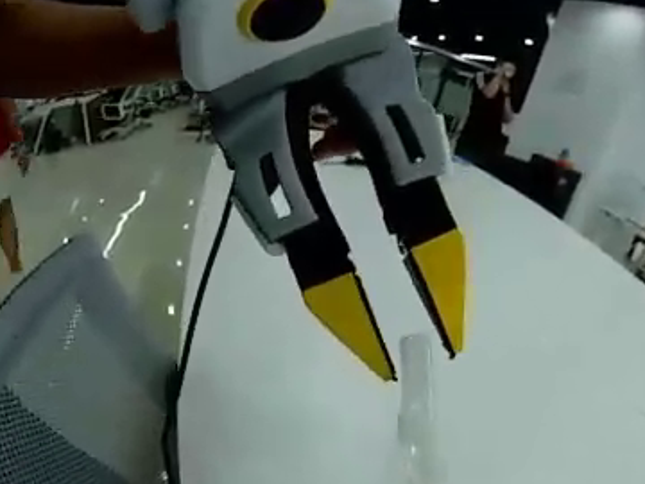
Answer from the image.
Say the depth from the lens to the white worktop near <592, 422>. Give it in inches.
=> It's 13 inches away.
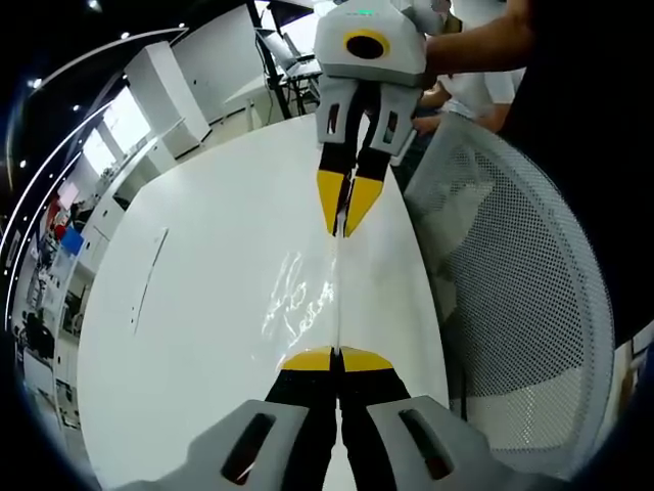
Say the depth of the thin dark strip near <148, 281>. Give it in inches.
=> It's 15 inches away.
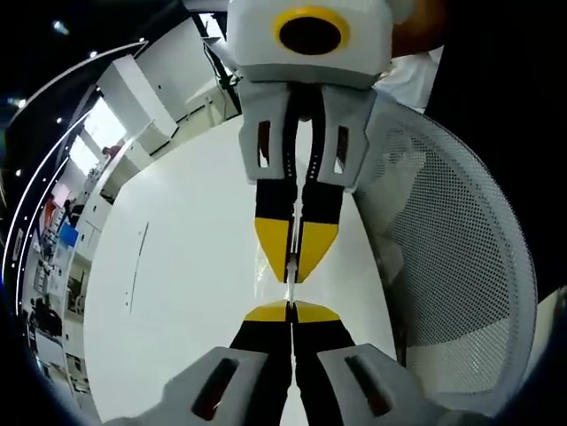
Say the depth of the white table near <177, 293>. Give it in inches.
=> It's 12 inches away.
